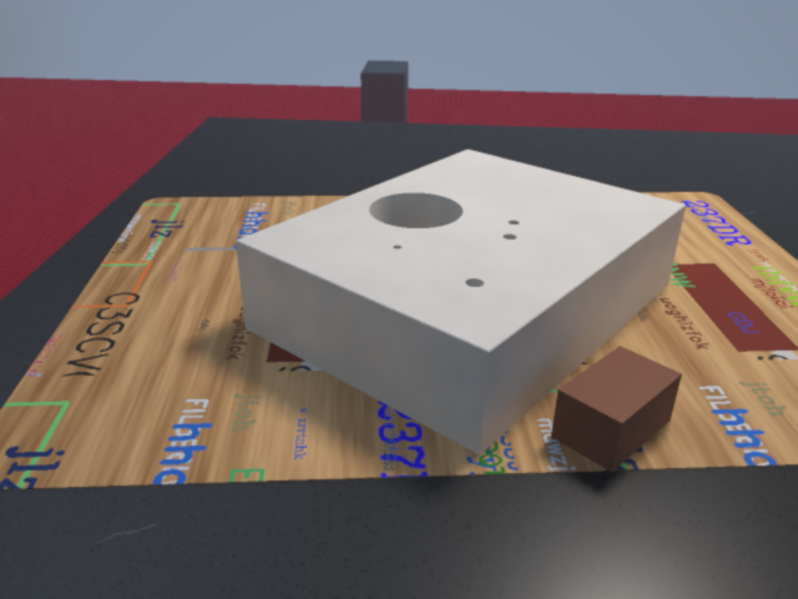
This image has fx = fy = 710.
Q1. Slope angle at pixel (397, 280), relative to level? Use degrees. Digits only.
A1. 0

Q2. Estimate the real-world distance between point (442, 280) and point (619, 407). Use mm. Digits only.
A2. 92

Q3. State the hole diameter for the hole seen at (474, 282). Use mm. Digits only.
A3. 8

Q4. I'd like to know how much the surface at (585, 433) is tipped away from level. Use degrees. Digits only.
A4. 90

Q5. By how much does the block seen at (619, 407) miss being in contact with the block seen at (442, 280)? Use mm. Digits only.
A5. 16

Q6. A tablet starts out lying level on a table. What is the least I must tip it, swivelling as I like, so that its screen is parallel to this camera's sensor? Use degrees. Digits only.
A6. 61

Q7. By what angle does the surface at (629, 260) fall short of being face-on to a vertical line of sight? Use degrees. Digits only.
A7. 90

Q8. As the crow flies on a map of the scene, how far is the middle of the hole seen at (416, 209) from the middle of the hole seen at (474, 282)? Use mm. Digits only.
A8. 88

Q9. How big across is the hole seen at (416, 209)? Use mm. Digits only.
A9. 51

